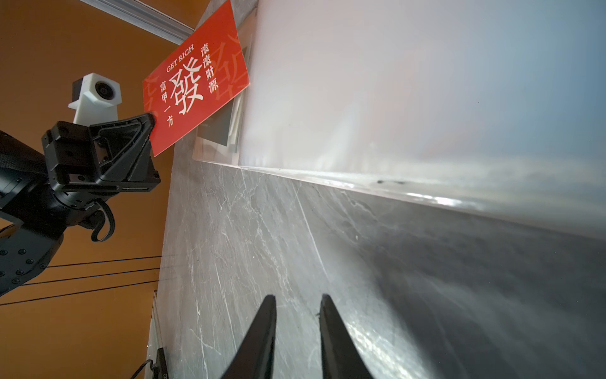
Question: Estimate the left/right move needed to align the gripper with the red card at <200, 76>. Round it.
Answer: 10 cm left.

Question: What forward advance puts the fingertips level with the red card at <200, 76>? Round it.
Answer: About 18 cm.

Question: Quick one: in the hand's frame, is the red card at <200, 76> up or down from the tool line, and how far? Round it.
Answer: 8 cm up.

